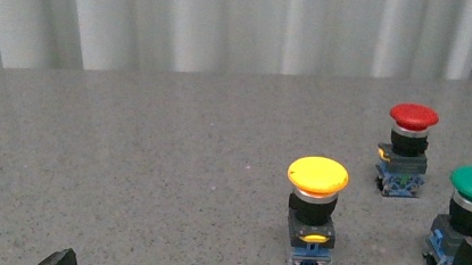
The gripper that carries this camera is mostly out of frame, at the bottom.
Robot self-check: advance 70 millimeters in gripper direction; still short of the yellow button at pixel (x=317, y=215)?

yes

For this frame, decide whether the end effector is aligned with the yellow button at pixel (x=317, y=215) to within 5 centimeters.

no

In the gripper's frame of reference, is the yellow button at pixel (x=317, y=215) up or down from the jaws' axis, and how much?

106 millimeters down

